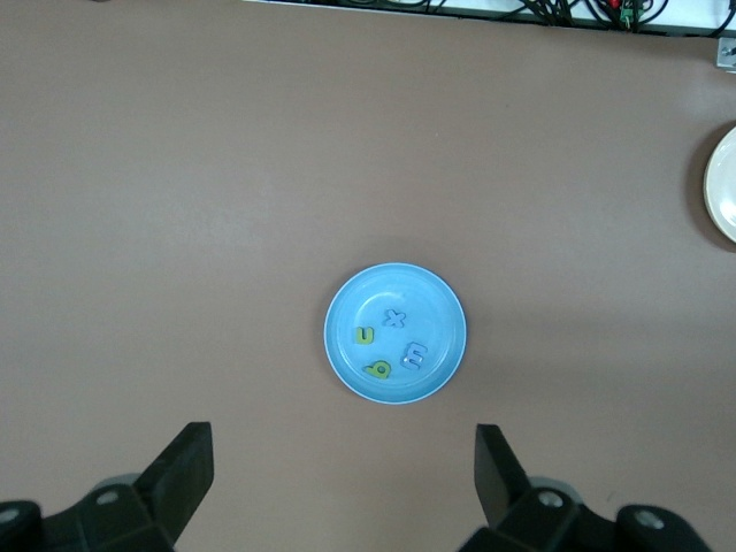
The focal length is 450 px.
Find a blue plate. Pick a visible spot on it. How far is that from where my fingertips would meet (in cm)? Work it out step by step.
Where the fingertips would meet: at (343, 449), depth ~ 16.4 cm
Blue plate: at (443, 303), depth ~ 64.2 cm
Forward = object depth - fingertip depth = 64.2 - 16.4 = 47.8 cm
Right of the fingertips ~ 11.3 cm
Down from the fingertips ~ -3.0 cm
Total distance = sqrt(forward**2 + right**2 + down**2) = sqrt(47.8**2 + 11.3**2 + (-3.0)**2) = 49.2 cm
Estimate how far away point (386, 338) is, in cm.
64.7
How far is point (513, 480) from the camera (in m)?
0.116
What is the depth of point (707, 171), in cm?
62.6
